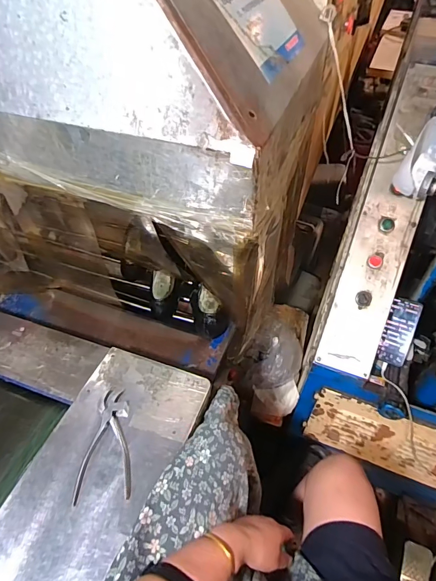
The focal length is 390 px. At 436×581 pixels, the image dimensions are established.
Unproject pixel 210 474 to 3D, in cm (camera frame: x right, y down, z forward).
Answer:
(-1.2, 28.3, 59.1)

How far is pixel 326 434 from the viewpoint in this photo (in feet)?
3.653

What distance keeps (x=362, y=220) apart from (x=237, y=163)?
1.681ft

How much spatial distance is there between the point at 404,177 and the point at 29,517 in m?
0.931

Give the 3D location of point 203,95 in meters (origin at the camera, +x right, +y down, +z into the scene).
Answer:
(-0.018, -0.245, 0.483)

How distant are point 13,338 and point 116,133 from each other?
1.691 feet

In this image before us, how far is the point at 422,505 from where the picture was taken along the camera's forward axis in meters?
1.235

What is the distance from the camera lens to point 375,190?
893 mm

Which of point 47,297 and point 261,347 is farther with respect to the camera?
point 261,347

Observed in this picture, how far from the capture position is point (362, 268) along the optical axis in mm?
895

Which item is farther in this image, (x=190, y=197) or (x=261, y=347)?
(x=261, y=347)

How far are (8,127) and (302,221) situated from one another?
1327 mm

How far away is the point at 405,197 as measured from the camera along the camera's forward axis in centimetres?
87.5

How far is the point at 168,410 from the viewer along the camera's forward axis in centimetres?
69.4

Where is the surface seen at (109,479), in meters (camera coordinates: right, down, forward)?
(-0.175, 0.302, 0.617)

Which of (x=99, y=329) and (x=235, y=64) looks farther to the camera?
(x=99, y=329)

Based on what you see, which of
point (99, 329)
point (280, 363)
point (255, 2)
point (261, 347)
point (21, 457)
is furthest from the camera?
point (261, 347)

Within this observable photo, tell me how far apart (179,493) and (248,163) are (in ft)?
1.584

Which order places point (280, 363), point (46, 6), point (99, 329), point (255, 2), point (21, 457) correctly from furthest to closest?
point (280, 363) > point (99, 329) > point (21, 457) > point (255, 2) > point (46, 6)

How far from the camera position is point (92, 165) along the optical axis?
608 millimetres

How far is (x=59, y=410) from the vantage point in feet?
2.290

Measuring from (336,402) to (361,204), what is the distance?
0.493 metres

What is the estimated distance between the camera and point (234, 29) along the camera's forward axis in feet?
1.708
